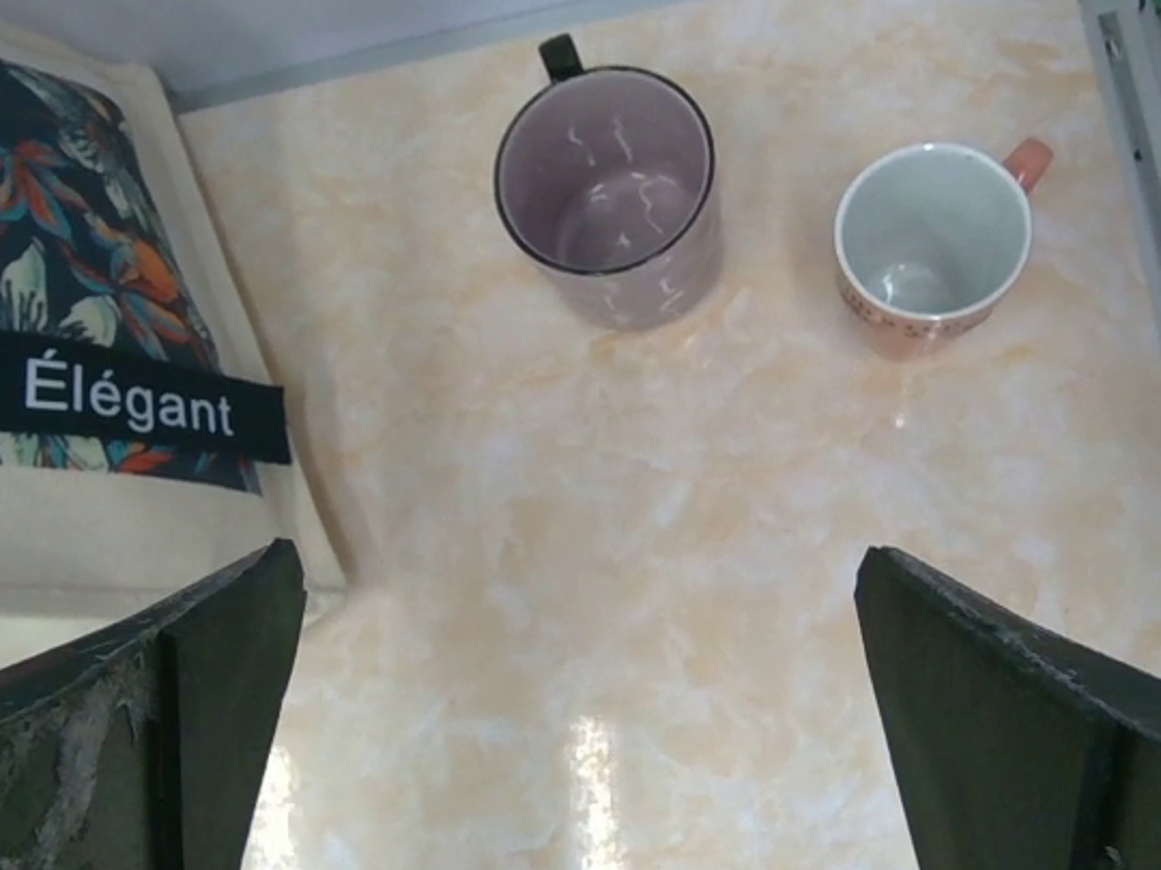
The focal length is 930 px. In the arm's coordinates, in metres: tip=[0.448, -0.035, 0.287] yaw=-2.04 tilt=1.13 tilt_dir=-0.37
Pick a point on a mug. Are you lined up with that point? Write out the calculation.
Mug: pixel (936, 220)
Going straight down, the gripper lands at: (719, 641)
Error right in the image ~ 0.097 m
Error up in the image ~ 0.163 m
Image right, in the arm's axes = (cos(yaw), sin(yaw)) = (cos(-2.04), sin(-2.04)) = (-0.452, -0.892)
Image up, in the arm's axes = (-sin(yaw), cos(yaw)) = (0.892, -0.452)
Move = error right * image right + error up * image up = 0.097 * (-0.452, -0.892) + 0.163 * (0.892, -0.452) = (0.102, -0.160) m
New position = tip + move = (0.448, -0.035) + (0.102, -0.160) = (0.550, -0.195) m
Distance to move = sqrt(0.102**2 + (-0.160)**2) = 0.190 m
Lined up (within 0.02 m)? 0.190 >= 0.02, so no
